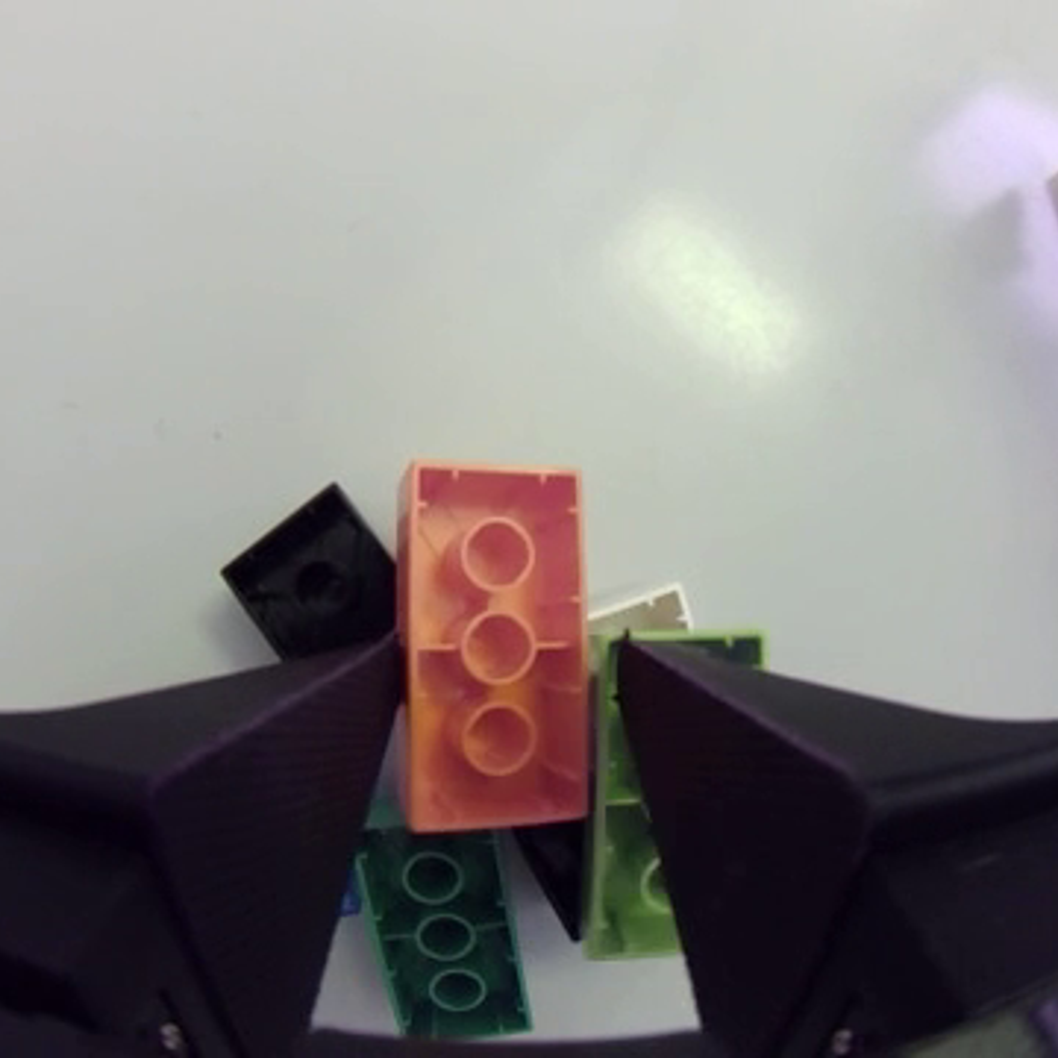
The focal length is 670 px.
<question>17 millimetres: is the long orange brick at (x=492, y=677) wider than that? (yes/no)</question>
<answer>yes</answer>
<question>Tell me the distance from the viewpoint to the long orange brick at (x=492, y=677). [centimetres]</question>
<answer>12.7 centimetres</answer>
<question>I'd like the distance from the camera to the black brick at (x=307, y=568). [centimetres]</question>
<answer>13.2 centimetres</answer>
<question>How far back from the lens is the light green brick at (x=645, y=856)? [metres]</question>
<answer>0.113 metres</answer>
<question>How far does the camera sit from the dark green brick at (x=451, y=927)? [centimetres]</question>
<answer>12.6 centimetres</answer>
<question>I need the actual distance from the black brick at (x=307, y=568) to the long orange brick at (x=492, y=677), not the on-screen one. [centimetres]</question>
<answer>4.3 centimetres</answer>
